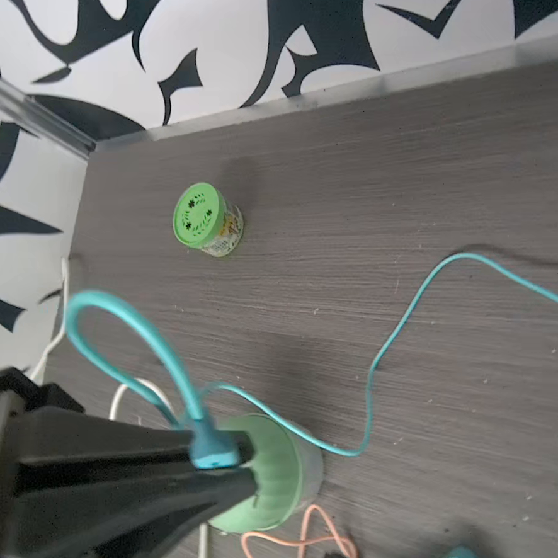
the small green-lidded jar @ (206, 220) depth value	463 millimetres
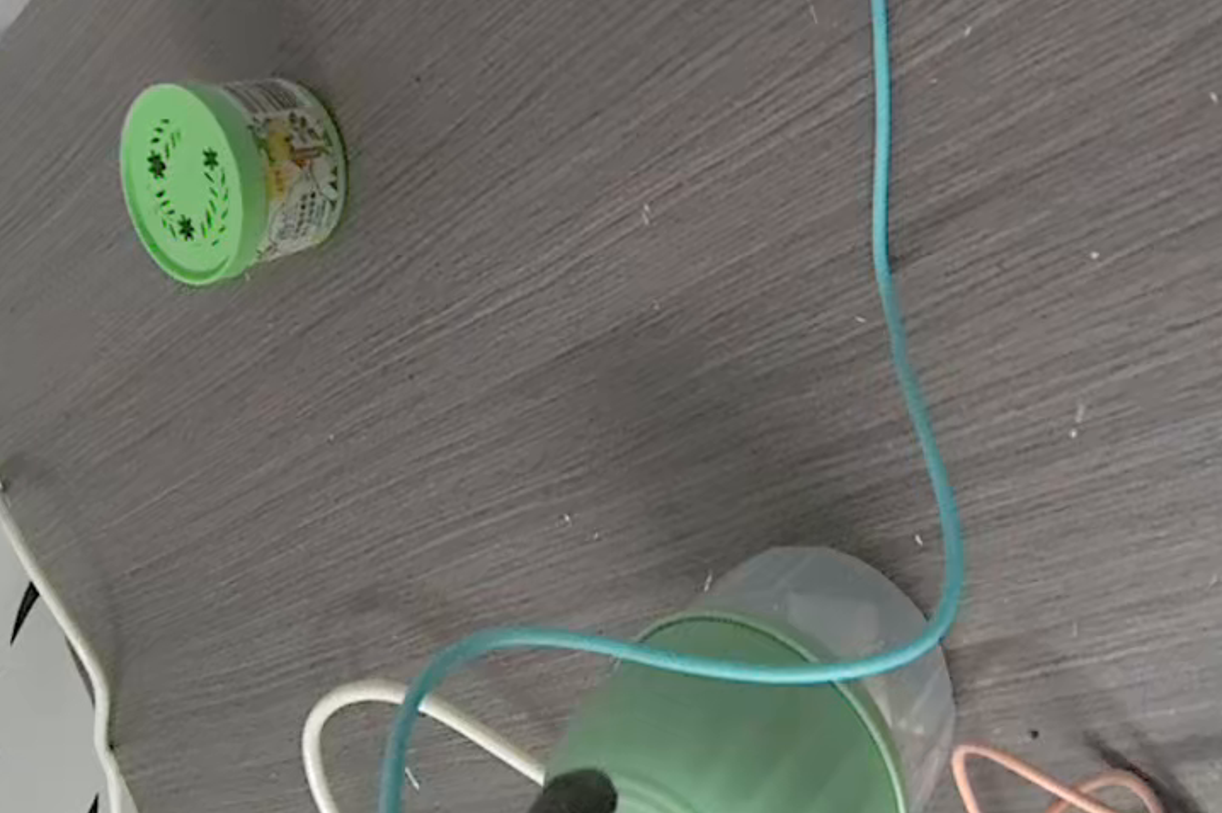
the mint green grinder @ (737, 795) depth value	255 millimetres
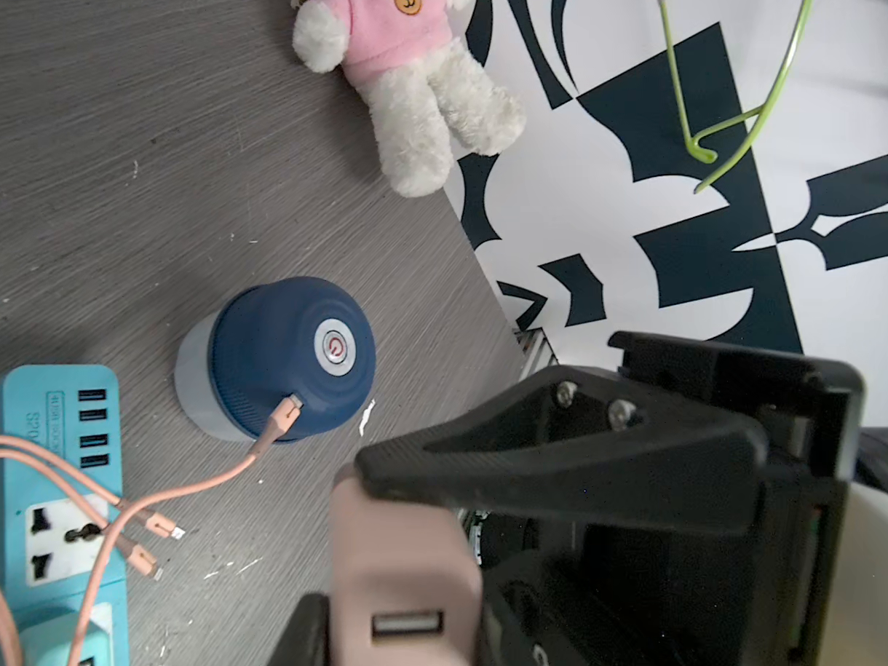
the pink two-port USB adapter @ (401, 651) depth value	79 millimetres
